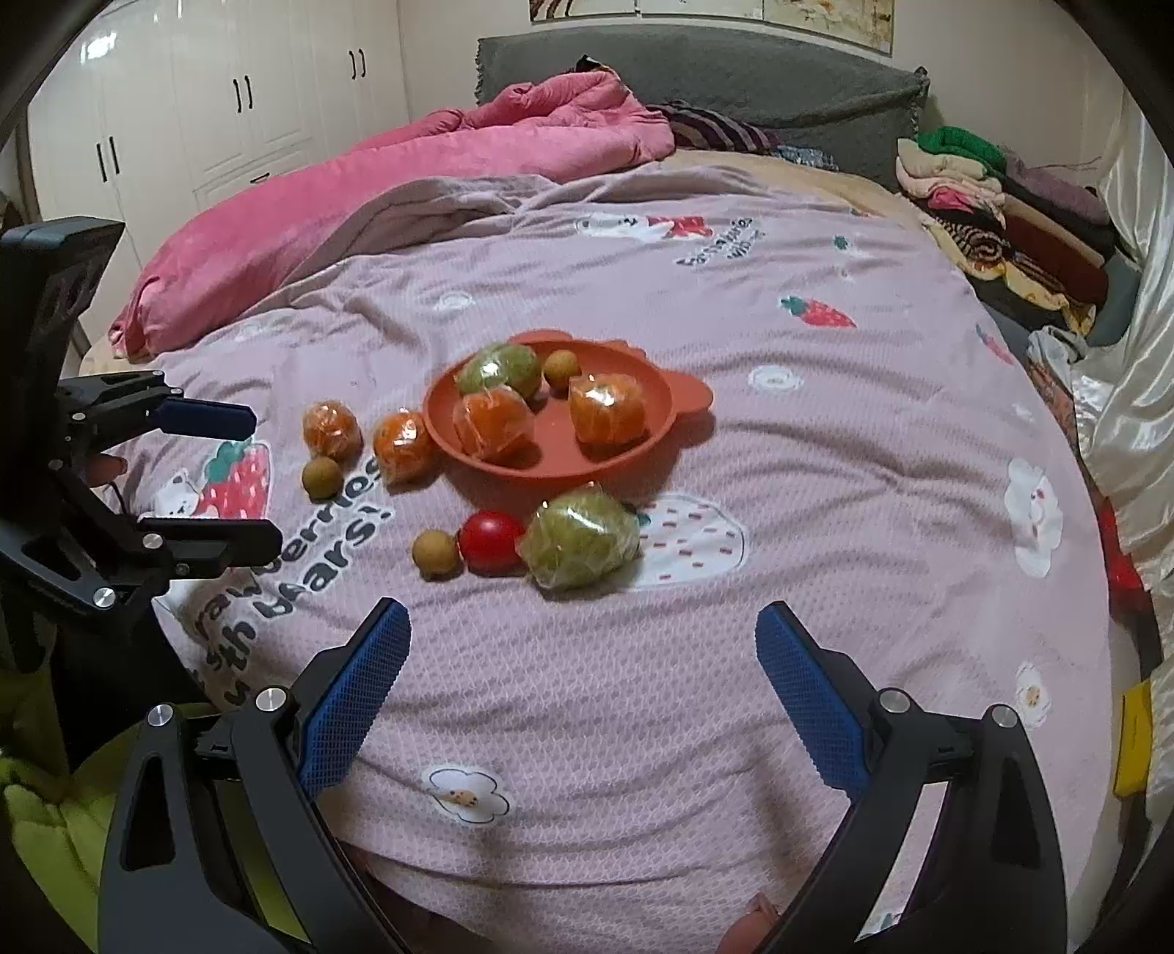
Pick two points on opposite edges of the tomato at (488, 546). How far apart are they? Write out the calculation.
Real span ≈ 3.0 cm
Edge pixels: (485, 574), (494, 511)
Span in the image = √((494 − 485)² + (574 − 511)²) = 64 px
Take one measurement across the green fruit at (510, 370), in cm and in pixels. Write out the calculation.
Real span ≈ 4.9 cm
Edge pixels: (462, 367), (541, 373)
Span in the image = √((541 − 462)² + (373 − 367)²) = 79 px
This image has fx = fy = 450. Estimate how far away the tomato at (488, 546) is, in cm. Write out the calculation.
Distance = focal length × real span ÷ span in the image = 450 × 3.0 ÷ 64 = 21.1 cm
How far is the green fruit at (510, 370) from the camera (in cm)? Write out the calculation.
Distance = focal length × real span ÷ span in the image = 450 × 4.9 ÷ 79 = 27.9 cm
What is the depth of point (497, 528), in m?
0.207
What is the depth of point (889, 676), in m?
0.153
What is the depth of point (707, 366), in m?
0.288
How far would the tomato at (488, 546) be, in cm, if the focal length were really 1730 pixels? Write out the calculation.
Distance = focal length × real span ÷ span in the image = 1730 × 3.0 ÷ 64 = 81.1 cm
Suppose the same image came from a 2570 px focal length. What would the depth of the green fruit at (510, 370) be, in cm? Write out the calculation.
Distance = focal length × real span ÷ span in the image = 2570 × 4.9 ÷ 79 = 159.4 cm
